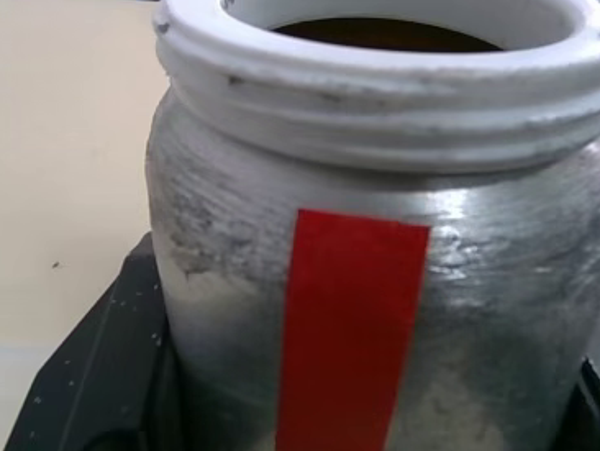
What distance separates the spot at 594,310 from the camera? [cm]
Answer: 6.2 centimetres
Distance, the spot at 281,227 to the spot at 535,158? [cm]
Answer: 2.2 centimetres
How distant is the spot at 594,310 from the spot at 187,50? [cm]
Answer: 4.5 centimetres
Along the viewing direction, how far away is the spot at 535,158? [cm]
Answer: 5.5 centimetres
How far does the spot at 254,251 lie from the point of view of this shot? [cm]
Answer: 5.6 centimetres
